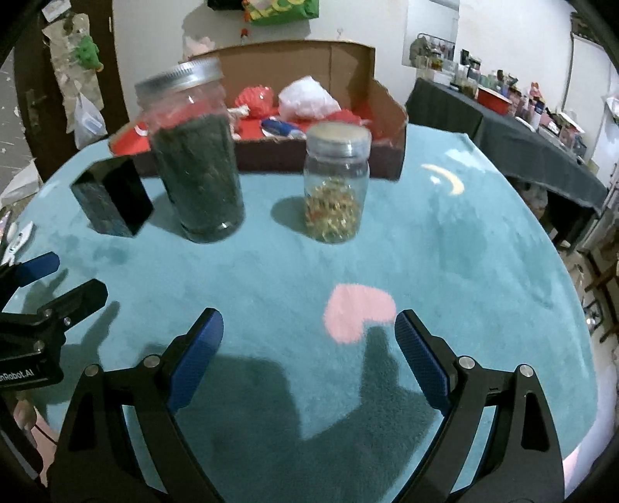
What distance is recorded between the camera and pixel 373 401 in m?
0.099

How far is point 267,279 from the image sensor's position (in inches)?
5.95

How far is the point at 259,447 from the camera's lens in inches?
3.26

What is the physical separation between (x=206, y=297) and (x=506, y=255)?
0.812ft

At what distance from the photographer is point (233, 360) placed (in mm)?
114

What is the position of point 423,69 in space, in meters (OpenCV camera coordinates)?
(0.599, -0.918, 0.877)

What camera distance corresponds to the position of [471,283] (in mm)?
146

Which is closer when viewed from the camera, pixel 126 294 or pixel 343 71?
pixel 126 294

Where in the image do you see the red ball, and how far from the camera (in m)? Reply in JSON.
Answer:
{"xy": [257, 100], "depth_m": 0.321}

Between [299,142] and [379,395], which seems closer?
[379,395]

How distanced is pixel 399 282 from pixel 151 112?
0.185m

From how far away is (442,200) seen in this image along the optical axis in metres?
0.214

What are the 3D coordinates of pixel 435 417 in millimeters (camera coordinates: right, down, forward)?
(68, 90, 89)

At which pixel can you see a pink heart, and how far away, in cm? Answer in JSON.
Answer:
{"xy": [358, 312], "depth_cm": 13.5}

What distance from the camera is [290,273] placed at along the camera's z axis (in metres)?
0.154

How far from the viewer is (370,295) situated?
14.3 centimetres

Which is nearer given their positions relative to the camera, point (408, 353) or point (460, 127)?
point (408, 353)

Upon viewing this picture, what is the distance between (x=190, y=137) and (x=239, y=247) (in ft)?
0.280

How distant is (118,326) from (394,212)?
23.5cm
